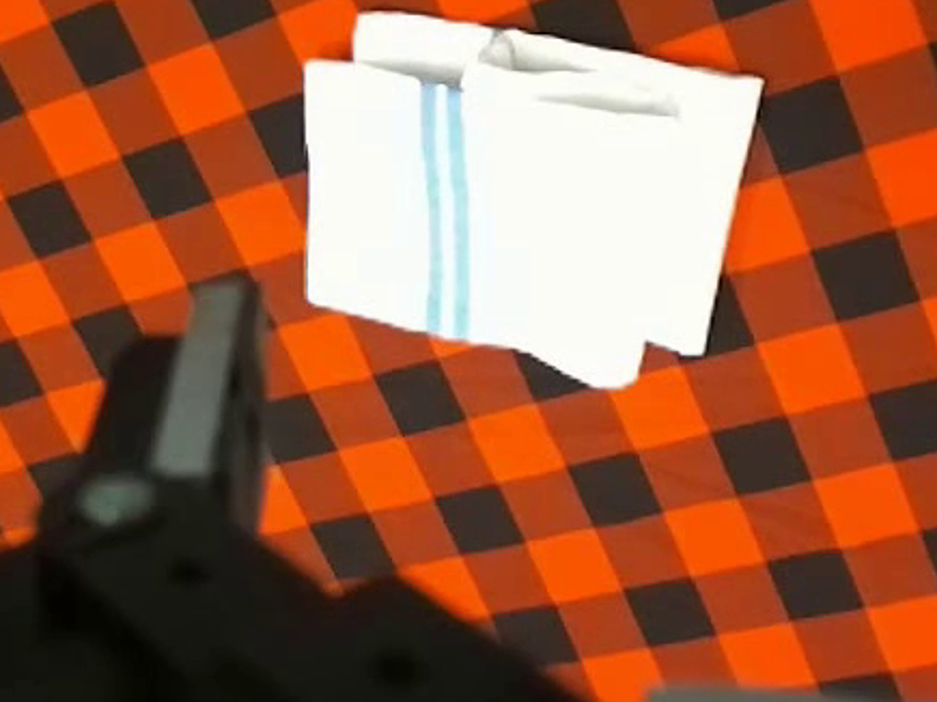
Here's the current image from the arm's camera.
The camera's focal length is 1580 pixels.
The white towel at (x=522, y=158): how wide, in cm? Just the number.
20.8
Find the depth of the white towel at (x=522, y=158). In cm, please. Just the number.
73.6
